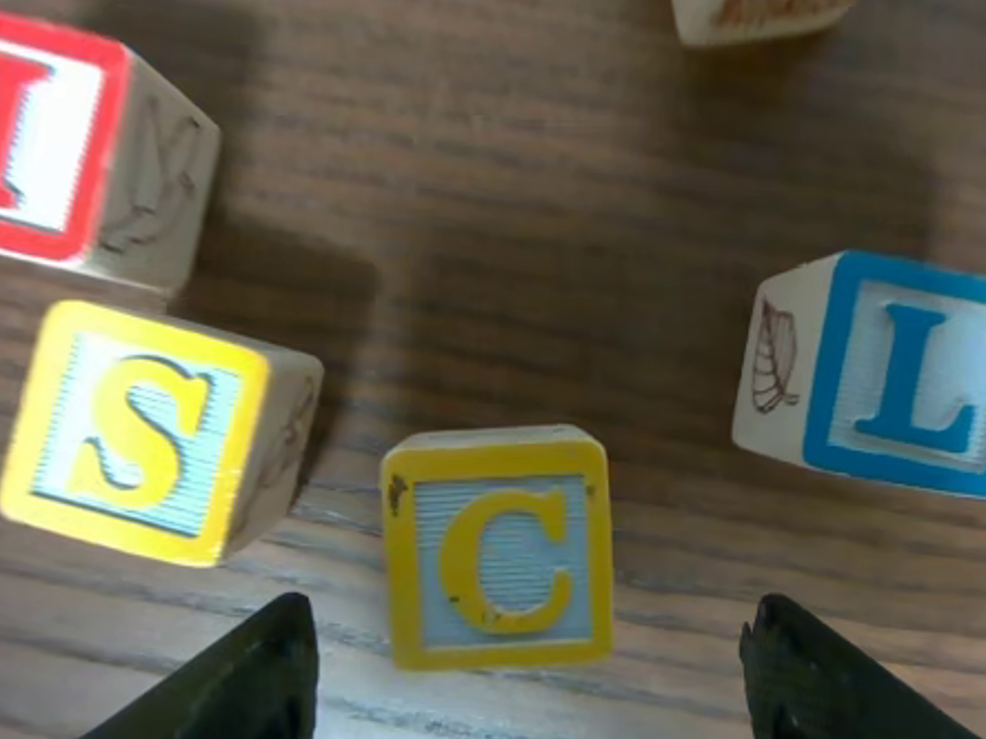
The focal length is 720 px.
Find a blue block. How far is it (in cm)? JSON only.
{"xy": [924, 371], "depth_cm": 9.7}
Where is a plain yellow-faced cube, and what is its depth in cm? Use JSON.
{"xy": [494, 491], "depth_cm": 9.4}
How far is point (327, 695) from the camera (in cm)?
12.5
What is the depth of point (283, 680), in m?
0.084
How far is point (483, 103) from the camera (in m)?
0.125
